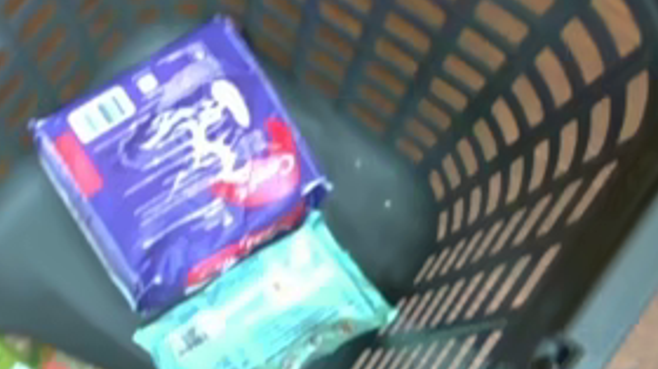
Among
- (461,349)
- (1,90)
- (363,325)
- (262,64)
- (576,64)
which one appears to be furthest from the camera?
(262,64)

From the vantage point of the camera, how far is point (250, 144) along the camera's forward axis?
0.412 meters

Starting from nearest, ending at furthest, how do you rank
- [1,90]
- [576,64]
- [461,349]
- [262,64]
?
[461,349], [576,64], [1,90], [262,64]

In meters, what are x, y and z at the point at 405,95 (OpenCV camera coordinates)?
(0.040, -0.047, 0.423)

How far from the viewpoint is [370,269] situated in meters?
0.464

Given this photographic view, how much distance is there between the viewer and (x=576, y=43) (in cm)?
33.0

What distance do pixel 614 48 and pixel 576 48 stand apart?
0.093 feet

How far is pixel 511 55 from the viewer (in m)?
0.348

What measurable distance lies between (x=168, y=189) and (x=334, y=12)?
0.126 meters

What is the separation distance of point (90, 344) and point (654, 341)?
1.168 ft

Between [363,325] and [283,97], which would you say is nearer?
[363,325]

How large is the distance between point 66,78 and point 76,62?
0.037ft

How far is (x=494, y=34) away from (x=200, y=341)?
8.71 inches

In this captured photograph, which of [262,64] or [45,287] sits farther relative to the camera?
[262,64]

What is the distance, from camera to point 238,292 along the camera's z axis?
0.427m

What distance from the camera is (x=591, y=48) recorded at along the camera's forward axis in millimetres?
312

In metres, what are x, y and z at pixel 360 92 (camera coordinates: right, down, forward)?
(0.017, -0.052, 0.449)

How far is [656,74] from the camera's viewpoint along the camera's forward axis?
271 millimetres

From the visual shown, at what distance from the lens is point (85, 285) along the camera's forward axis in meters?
0.440

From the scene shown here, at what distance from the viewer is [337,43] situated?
423 mm

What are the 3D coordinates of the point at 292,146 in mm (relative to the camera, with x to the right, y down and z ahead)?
(-21, -20, 417)

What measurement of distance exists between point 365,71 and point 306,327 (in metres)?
0.145

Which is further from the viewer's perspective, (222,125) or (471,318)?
(222,125)
